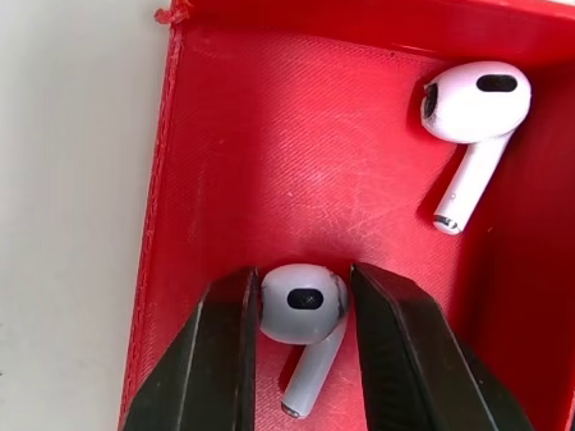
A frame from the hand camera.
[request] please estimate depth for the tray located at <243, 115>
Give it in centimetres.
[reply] It's roughly 9.9 cm from the lens.
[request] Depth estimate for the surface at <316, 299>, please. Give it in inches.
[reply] 3.8 in.
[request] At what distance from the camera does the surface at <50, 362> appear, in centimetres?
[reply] Looks like 10.4 cm.
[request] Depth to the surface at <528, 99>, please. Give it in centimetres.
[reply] I'd estimate 9.5 cm.
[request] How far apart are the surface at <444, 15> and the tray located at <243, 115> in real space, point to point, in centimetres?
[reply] Around 4.0 cm, point to point.
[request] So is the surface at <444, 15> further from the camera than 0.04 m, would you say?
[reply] yes
